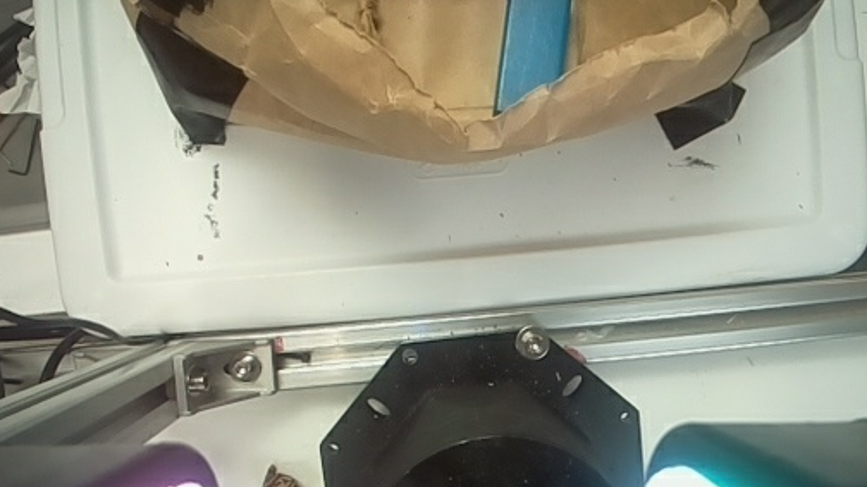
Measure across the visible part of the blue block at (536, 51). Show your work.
True size ≈ 3.0 cm
Edge pixels: (503, 47), (566, 55)
Apparent size = √((566 − 503)² + (55 − 47)²) = 64 px
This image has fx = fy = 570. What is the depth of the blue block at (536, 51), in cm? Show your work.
Distance = focal length × true size / apparent size = 570 × 3.0 / 64 = 26.7 cm
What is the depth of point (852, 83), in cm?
26.9
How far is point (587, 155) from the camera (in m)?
0.28
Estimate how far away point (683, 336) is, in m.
0.28
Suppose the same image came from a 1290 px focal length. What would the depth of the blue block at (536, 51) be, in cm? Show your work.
Distance = focal length × true size / apparent size = 1290 × 3.0 / 64 = 60.5 cm
